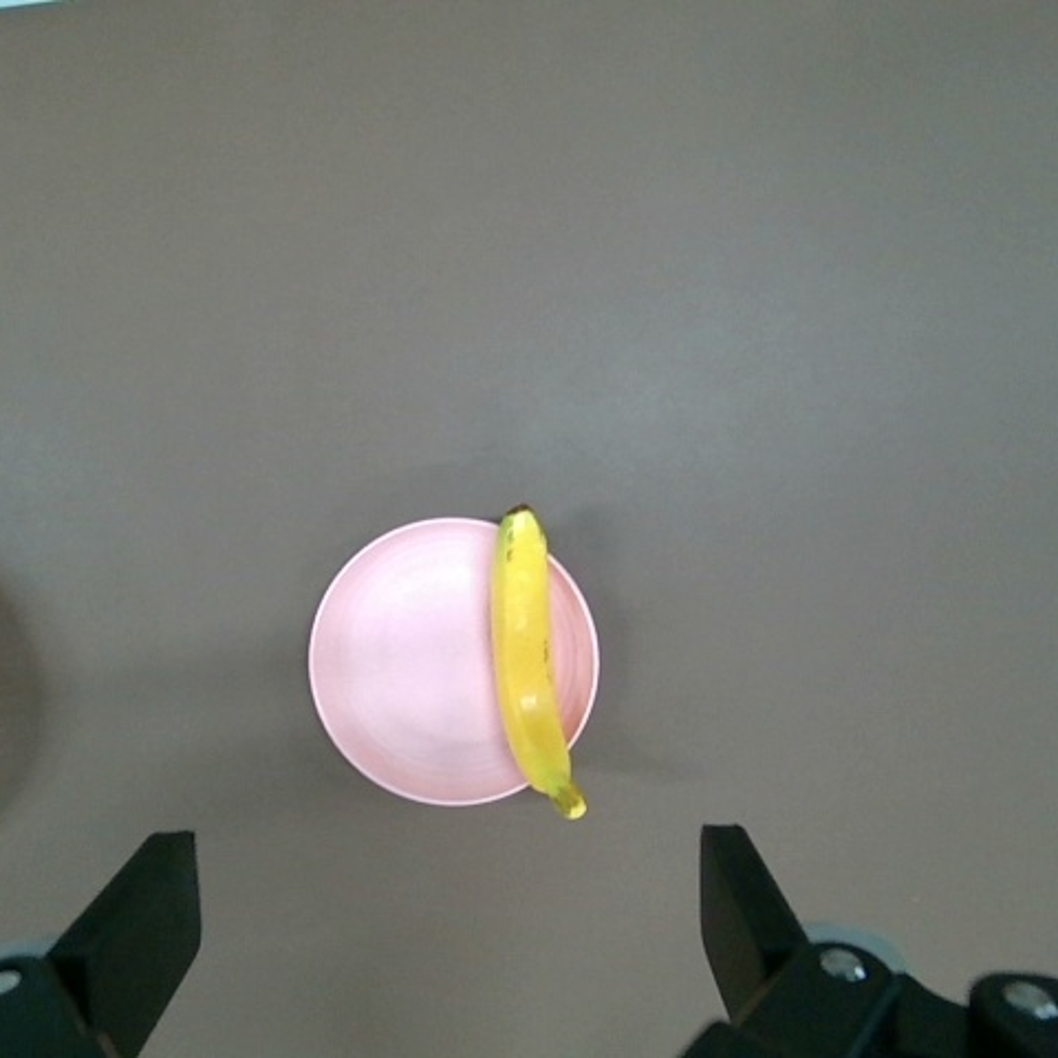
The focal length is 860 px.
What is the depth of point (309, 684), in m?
0.609
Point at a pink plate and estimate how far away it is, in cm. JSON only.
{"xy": [400, 644], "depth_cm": 59.8}
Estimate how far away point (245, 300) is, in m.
0.597
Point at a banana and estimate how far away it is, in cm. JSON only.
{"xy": [536, 739], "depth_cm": 53.6}
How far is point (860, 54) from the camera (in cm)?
57.6
